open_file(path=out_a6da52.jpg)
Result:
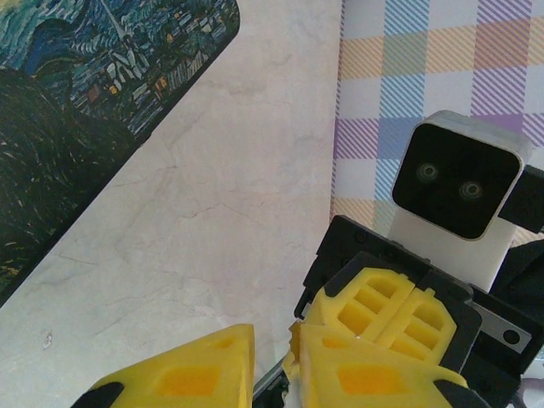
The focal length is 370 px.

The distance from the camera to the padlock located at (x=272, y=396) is fifty-two centimetres.
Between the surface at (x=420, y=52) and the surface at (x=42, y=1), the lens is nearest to the surface at (x=42, y=1).
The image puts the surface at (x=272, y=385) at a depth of fifty-three centimetres.
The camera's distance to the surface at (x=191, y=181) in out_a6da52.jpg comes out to thirty-four centimetres.
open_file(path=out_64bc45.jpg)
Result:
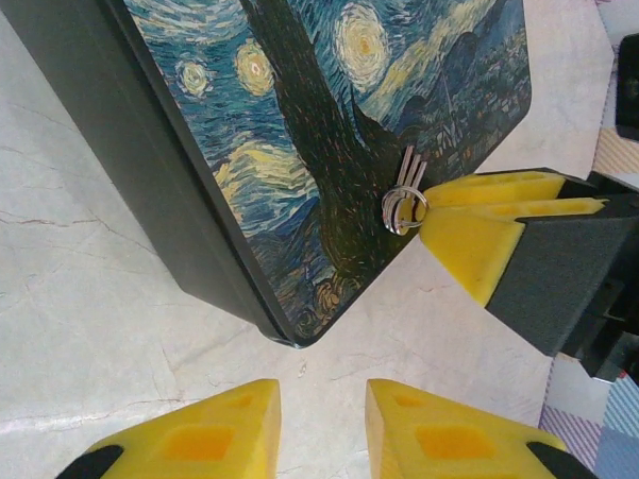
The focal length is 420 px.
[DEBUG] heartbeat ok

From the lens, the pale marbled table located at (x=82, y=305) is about eighteen centimetres away.
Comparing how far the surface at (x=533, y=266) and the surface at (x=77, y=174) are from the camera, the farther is the surface at (x=77, y=174).
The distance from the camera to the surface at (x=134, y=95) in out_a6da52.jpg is seventeen centimetres.
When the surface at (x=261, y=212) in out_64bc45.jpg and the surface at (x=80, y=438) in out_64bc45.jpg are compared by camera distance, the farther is the surface at (x=80, y=438) in out_64bc45.jpg.
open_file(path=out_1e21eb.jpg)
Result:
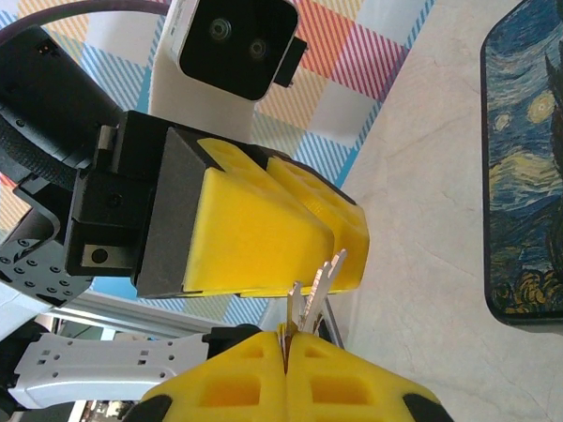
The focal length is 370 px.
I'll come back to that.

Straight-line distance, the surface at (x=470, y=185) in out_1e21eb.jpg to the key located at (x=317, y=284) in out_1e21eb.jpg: twenty-eight centimetres.
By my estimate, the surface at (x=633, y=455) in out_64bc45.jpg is sixty-six centimetres from the camera.
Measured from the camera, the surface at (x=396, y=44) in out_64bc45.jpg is eighteen centimetres away.
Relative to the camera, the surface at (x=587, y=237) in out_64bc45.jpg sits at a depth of fourteen centimetres.
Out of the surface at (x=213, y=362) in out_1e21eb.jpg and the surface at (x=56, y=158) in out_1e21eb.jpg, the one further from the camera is the surface at (x=56, y=158) in out_1e21eb.jpg.
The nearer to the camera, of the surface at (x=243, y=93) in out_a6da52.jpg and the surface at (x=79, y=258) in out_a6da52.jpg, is the surface at (x=79, y=258) in out_a6da52.jpg.
